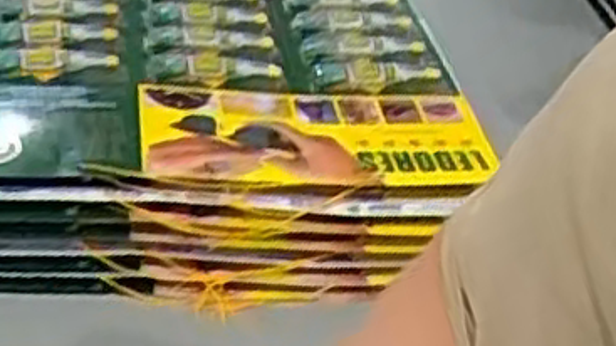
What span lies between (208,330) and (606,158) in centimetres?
43.5

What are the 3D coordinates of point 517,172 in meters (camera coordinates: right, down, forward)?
(0.071, 0.000, 0.383)

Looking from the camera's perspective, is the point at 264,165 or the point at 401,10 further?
the point at 401,10

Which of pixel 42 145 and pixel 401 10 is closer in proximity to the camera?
pixel 42 145

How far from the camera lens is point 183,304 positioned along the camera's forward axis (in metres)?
0.70

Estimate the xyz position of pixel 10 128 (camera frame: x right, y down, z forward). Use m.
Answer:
(-0.190, -0.028, 0.686)

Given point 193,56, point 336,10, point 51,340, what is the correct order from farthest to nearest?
point 336,10
point 193,56
point 51,340

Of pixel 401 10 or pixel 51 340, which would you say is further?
pixel 401 10

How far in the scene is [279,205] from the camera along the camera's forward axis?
0.69m

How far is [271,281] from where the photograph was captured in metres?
0.72

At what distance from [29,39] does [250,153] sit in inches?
8.04

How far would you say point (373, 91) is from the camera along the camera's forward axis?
79.9 cm

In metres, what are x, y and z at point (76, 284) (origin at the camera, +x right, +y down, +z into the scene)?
(-0.149, 0.072, 0.697)

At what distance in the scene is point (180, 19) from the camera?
86.5cm

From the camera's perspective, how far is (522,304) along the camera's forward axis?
1.241 ft

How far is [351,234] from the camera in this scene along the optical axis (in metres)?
0.71

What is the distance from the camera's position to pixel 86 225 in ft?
2.21

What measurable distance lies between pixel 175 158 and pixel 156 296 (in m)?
0.09

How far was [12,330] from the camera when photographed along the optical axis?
666 mm

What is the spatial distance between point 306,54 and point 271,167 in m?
0.17

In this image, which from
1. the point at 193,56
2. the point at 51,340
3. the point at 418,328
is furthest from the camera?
the point at 193,56

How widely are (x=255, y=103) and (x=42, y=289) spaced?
0.641 ft

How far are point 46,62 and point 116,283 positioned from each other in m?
0.17
